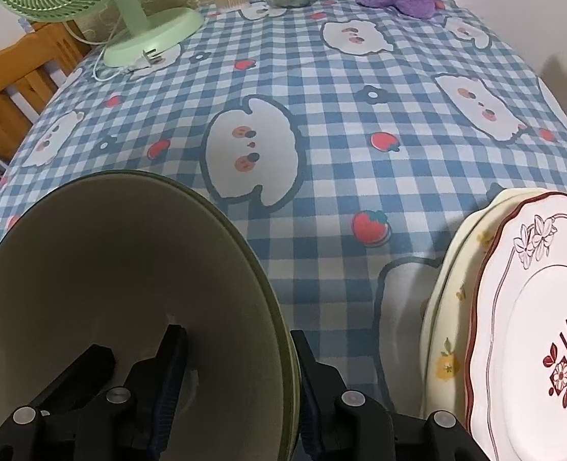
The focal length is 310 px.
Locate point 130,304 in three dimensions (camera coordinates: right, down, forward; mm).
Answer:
(-62, 30, 115)

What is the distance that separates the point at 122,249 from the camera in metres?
0.103

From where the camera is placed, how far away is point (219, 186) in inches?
8.71

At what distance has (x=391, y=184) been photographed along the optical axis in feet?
0.673

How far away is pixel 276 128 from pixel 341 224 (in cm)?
10.2

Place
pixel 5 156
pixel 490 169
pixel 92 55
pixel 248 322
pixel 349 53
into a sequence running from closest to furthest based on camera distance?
pixel 248 322 < pixel 490 169 < pixel 349 53 < pixel 92 55 < pixel 5 156

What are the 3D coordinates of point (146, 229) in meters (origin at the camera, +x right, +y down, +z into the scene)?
(-0.044, -0.001, 0.095)

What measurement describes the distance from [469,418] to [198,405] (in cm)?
10.6

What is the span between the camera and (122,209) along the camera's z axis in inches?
3.59

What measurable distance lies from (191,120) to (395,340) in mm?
241

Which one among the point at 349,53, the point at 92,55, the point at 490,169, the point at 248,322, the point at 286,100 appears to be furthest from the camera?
the point at 92,55

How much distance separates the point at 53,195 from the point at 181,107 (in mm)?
223

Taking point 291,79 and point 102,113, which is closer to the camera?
point 291,79

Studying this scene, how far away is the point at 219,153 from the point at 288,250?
0.336 ft

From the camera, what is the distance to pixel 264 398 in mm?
65

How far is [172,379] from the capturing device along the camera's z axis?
81mm

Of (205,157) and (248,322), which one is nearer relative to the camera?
(248,322)

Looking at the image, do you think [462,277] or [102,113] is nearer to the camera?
[462,277]

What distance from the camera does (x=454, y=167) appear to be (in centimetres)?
20.8

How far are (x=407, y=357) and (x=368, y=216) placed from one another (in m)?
0.088

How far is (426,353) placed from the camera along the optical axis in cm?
11.5

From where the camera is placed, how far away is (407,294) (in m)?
0.166

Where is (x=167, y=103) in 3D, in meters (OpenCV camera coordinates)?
(-0.114, -0.133, 0.289)
